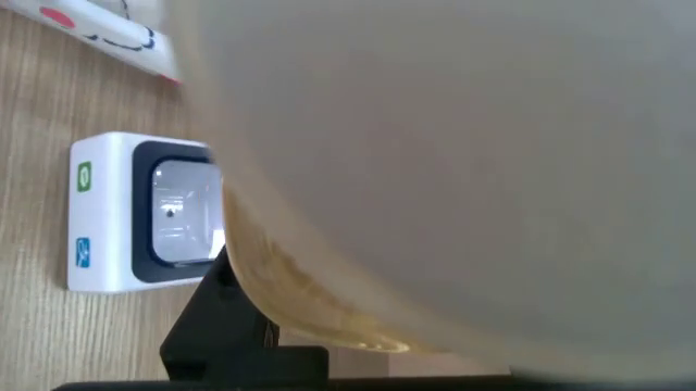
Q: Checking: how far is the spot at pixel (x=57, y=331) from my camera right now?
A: Estimated at 21.7 cm.
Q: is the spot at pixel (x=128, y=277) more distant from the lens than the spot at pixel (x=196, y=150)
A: nope
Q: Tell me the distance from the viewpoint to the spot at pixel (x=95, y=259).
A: I'd estimate 20.3 cm.
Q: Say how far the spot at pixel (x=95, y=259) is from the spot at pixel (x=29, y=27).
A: roughly 15.1 cm
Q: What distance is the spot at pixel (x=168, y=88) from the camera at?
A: Roughly 29.1 cm.
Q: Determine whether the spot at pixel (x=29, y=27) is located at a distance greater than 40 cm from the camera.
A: nope
